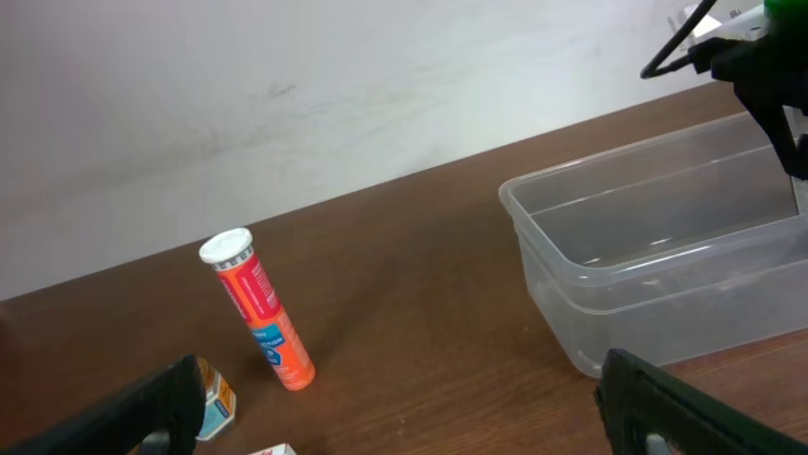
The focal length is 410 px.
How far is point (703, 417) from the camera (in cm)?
6.4
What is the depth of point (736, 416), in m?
0.06
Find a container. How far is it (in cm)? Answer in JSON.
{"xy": [660, 223], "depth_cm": 34.6}
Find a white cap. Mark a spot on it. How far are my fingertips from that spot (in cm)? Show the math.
Where the fingertips would meet: at (400, 374), depth ≈ 9.5 cm
White cap: at (229, 242), depth ≈ 26.3 cm
Ahead = object depth − fingertip depth = 26.3 − 9.5 = 16.8 cm
Right of the fingertips ≈ -11.2 cm
Down from the fingertips ≈ -2.5 cm
Total distance = √(ahead² + right² + down²) = √(16.8² + (-11.2)² + (-2.5)²) = 20.3 cm
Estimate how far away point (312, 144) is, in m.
0.59
